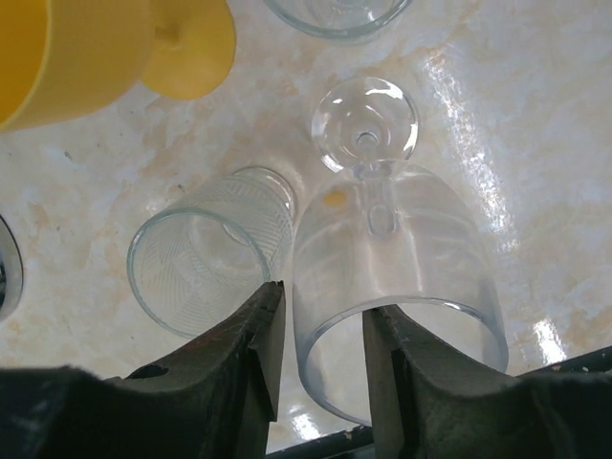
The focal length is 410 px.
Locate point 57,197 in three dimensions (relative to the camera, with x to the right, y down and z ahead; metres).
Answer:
(-0.183, -0.024, 0.316)

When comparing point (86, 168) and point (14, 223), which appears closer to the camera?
point (86, 168)

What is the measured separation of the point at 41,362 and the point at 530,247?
0.42m

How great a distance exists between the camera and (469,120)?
25.6cm

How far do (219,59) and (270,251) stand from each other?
5.57 inches

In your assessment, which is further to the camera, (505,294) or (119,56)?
(505,294)

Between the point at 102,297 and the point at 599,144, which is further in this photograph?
the point at 102,297

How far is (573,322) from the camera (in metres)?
0.29

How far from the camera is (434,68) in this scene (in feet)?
0.81

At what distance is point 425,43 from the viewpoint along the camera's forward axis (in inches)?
9.63

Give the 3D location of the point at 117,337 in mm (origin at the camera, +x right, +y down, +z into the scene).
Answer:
(-158, 90, 355)

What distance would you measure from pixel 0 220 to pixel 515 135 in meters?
0.38

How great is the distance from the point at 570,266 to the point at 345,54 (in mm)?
212

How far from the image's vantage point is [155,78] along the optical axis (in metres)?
0.27

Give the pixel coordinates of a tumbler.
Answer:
[208, 257]

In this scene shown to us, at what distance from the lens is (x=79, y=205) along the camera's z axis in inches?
12.45

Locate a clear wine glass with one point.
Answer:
(404, 238)

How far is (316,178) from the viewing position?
0.929 ft

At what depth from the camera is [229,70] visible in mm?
266
